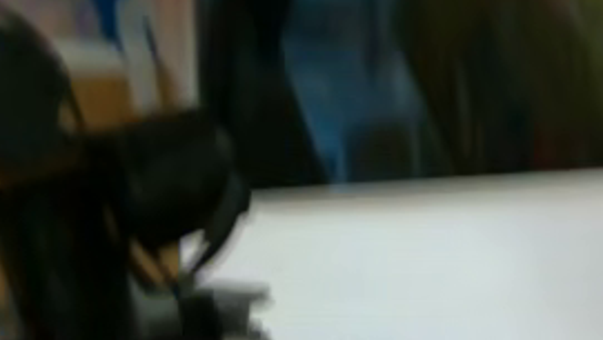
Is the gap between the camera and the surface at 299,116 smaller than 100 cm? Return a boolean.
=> false
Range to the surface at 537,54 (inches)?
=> 43.2 in or so.
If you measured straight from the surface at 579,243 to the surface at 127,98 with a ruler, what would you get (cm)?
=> Approximately 81.8 cm.
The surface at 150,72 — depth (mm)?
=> 1286 mm.
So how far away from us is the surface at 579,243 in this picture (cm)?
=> It's roughly 68.5 cm from the lens.
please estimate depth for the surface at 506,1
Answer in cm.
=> It's 113.5 cm away.
